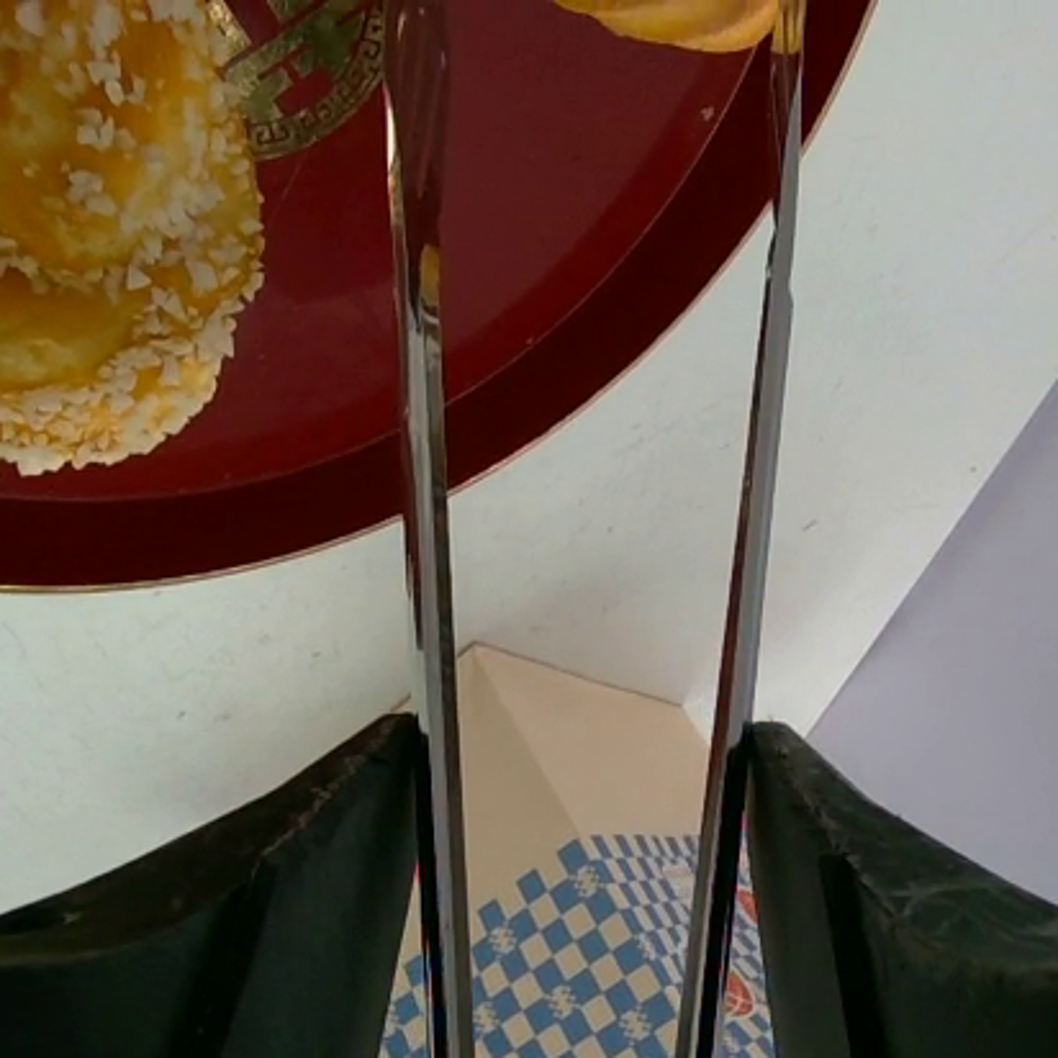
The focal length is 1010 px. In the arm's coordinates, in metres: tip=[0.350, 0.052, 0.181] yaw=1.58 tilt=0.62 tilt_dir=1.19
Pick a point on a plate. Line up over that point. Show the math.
Plate: at (604, 155)
Spot straight below the gripper: (177, 140)
Offset right in the picture ~ 0.102 m
Offset up in the picture ~ -0.045 m
Picture right, in the arm's axes = (cos(yaw), sin(yaw)) = (cos(1.58), sin(1.58)) = (-0.009, 1.000)
Picture up, in the arm's axes = (-sin(yaw), cos(yaw)) = (-1.000, -0.009)
Move = offset right * picture right + offset up * picture up = 0.102 * (-0.009, 1.000) + (-0.045) * (-1.000, -0.009) = (0.044, 0.102) m
Goal = tip + move = (0.350, 0.052) + (0.044, 0.102) = (0.394, 0.154) m
Distance to move = sqrt(0.044**2 + 0.102**2) = 0.111 m
Already lined up (within 0.02 m)? 0.111 >= 0.02, so no
